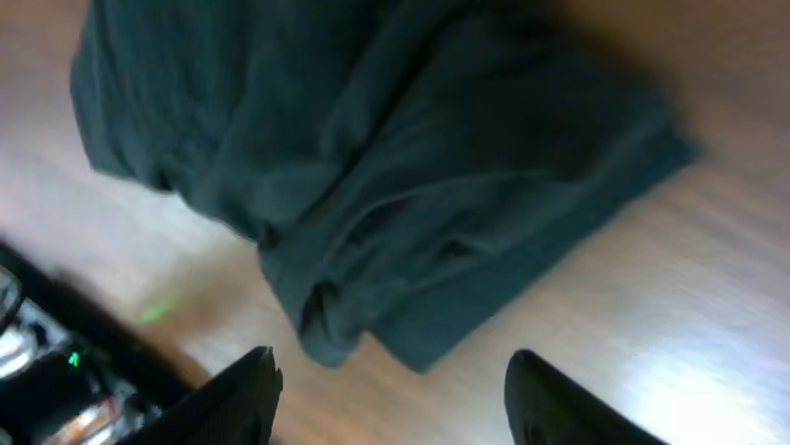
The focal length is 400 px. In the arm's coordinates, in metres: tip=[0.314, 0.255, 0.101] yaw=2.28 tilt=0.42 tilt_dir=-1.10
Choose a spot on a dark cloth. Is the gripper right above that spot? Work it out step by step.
Dark cloth: at (410, 137)
Where the gripper would land: (476, 241)
Offset right in the image ≈ -0.030 m
Offset up in the image ≈ 0.043 m
Image right, in the arm's axes = (cos(yaw), sin(yaw)) = (cos(2.28), sin(2.28)) = (-0.651, 0.759)
Image up, in the arm's axes = (-sin(yaw), cos(yaw)) = (-0.759, -0.651)
Move = offset right * image right + offset up * image up = -0.030 * (-0.651, 0.759) + 0.043 * (-0.759, -0.651) = (-0.013, -0.051) m
Target = tip + move = (0.314, 0.255) + (-0.013, -0.051) = (0.301, 0.204) m
Distance to move = sqrt((-0.013)^2 + (-0.051)^2) = 0.053 m
Lined up (within 0.02 m)? 0.053 >= 0.02, so no
